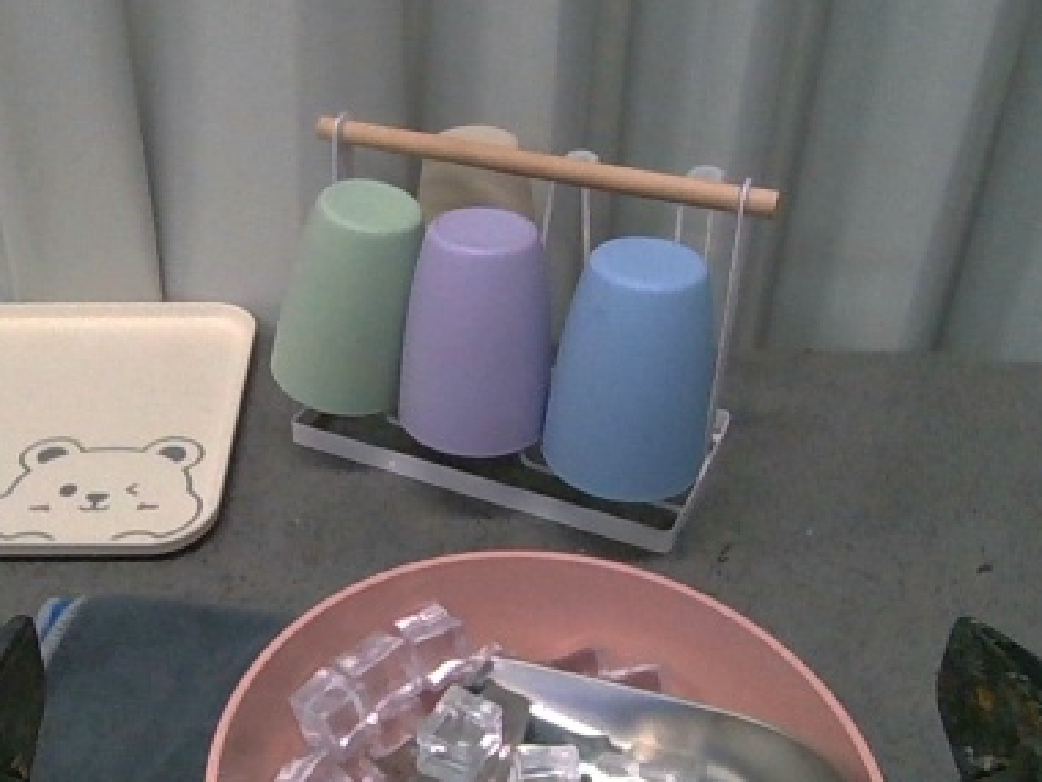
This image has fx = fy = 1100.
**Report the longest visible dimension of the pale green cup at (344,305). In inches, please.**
4.9

